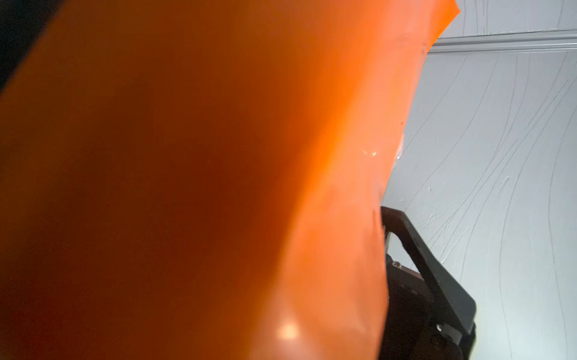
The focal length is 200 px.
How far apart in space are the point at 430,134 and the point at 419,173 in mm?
111

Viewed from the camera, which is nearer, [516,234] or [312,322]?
[312,322]

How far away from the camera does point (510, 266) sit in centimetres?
50.8

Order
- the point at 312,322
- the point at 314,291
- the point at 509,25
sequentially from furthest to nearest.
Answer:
the point at 509,25 → the point at 314,291 → the point at 312,322

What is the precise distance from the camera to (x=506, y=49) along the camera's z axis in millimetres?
528

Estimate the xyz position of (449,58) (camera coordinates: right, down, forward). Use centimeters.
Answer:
(47.4, -31.9, 58.2)

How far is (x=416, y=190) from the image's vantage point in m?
0.61

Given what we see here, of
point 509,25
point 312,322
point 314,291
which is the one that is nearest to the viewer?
point 312,322

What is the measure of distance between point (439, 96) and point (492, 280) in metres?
0.49

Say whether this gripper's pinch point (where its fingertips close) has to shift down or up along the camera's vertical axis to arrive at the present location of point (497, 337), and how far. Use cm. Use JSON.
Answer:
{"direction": "down", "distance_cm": 33.7}

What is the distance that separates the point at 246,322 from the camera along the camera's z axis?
0.328 feet

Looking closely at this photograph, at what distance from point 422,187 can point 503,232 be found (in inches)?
7.98

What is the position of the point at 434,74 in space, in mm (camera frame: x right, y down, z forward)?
(440, -282, 597)

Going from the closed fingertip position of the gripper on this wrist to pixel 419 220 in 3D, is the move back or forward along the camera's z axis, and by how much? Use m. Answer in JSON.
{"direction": "forward", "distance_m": 0.507}

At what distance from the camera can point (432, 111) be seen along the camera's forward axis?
0.59m

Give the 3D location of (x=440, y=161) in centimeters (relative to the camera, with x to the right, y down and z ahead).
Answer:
(44.8, -3.8, 58.3)

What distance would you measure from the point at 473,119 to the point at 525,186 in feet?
0.64

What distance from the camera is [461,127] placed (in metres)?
0.56

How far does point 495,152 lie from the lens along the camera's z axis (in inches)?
20.92

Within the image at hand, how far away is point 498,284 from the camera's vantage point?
51.7 cm

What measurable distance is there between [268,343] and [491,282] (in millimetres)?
719

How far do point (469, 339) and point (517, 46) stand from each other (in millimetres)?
736

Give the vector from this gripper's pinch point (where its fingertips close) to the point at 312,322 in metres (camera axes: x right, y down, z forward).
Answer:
(0.009, -0.005, -0.029)

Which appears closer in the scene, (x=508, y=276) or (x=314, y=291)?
(x=314, y=291)

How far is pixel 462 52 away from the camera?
570mm

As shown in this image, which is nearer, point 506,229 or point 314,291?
point 314,291

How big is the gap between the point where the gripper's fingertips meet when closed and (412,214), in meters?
0.65
